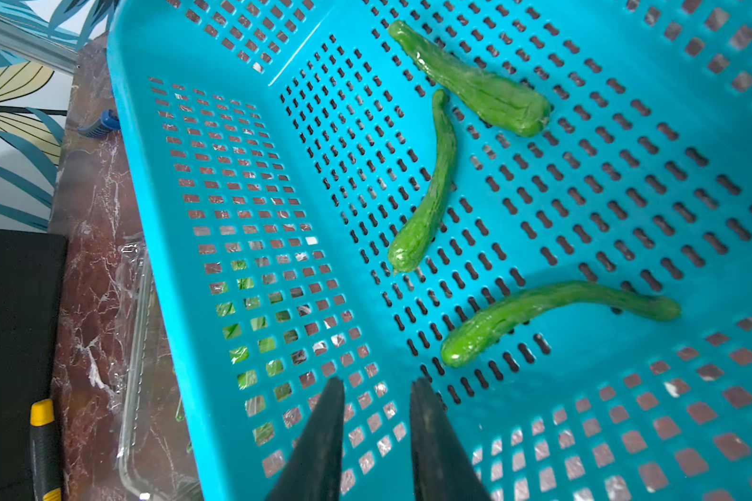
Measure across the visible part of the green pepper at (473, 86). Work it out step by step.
Real size ≈ 8.9 cm
Edge pixels: (404, 50), (546, 125)
Apparent size = sqrt((546 - 404)^2 + (125 - 50)^2) = 161 px
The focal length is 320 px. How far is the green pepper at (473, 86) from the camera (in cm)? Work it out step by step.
Depth = focal length * real size / apparent size = 320 * 8.9 / 161 = 17.7 cm
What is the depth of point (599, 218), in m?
0.16
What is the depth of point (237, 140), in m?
0.23
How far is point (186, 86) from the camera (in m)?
0.23
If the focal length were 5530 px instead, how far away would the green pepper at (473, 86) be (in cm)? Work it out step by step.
Depth = focal length * real size / apparent size = 5530 * 8.9 / 161 = 305.7 cm
